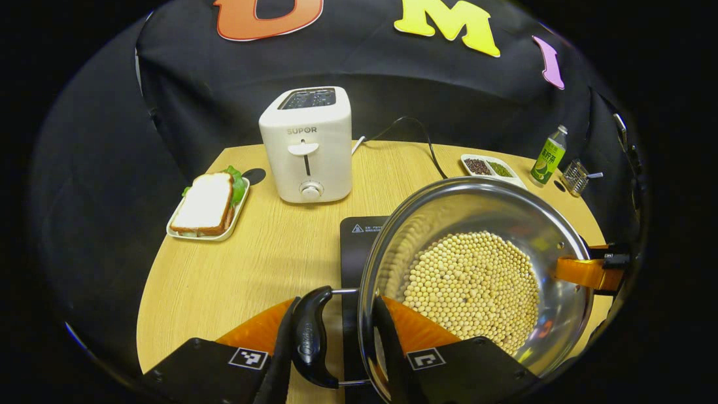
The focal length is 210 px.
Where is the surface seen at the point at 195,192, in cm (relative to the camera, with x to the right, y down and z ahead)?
(-27.1, -2.3, 27.1)

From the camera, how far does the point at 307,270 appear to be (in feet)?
0.806

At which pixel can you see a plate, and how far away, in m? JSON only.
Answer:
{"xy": [233, 222], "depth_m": 0.269}

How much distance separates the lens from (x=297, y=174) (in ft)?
0.918

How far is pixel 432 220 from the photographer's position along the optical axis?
0.195 m

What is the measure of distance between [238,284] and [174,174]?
55.7 centimetres

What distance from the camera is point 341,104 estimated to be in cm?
26.4

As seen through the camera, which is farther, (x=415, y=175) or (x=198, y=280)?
(x=415, y=175)

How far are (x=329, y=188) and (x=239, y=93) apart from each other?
42.3 cm

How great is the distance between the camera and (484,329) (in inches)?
5.68

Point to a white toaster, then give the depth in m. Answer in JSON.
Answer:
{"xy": [307, 144], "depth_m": 0.248}

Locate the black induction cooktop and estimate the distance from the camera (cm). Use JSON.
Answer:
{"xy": [355, 236], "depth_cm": 24.1}

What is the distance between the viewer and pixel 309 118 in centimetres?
23.0

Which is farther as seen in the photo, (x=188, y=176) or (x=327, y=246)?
(x=188, y=176)

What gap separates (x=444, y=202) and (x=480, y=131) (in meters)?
0.601

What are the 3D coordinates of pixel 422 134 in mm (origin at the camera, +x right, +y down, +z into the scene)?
(197, -236, 598)

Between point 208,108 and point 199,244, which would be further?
point 208,108

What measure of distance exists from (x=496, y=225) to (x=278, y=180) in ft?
1.007

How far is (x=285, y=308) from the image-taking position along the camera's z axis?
11.3 cm

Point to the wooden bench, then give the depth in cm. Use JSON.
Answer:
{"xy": [267, 250], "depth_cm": 26.0}

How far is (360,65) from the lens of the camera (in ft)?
1.411
